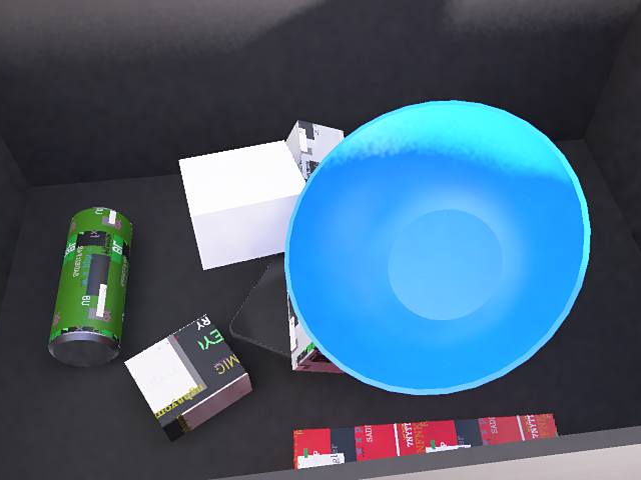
Quick one: depth of the can at (92, 289) in centimetres? Round it. 51
what depth is the point at (99, 85) at
Measure in centimetres. Round it. 56
closest to cam between the point at (441, 26) and the bowl at (437, 247)? bowl at (437, 247)
